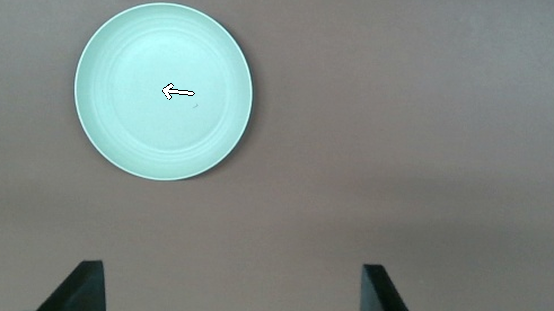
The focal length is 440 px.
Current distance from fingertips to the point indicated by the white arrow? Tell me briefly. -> roughly 437 mm
